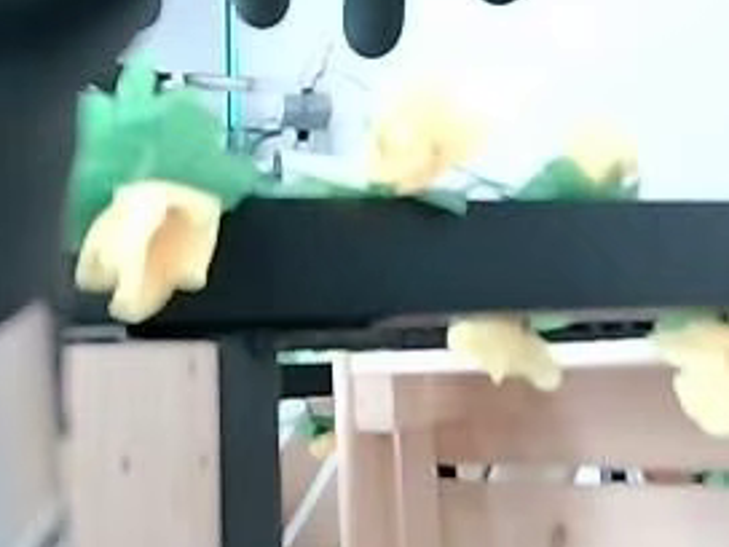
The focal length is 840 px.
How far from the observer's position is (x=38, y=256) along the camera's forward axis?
0.204 ft

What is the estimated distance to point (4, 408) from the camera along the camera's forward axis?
6.6 centimetres

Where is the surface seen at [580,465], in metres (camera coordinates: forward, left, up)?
(0.487, -0.114, -0.102)

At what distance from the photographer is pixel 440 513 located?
1.648 feet

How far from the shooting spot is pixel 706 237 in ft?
0.76

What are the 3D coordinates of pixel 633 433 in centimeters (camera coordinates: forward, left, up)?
(47.9, -14.0, -8.3)

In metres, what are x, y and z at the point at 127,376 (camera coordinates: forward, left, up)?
(0.181, 0.051, -0.022)

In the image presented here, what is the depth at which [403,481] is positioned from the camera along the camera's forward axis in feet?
1.56

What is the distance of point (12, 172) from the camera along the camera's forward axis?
5.6 cm

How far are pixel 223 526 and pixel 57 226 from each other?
5.54 inches

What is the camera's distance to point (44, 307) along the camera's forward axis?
6.6 centimetres

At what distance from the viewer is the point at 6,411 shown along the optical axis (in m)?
0.07

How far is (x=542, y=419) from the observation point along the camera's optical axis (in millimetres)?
491
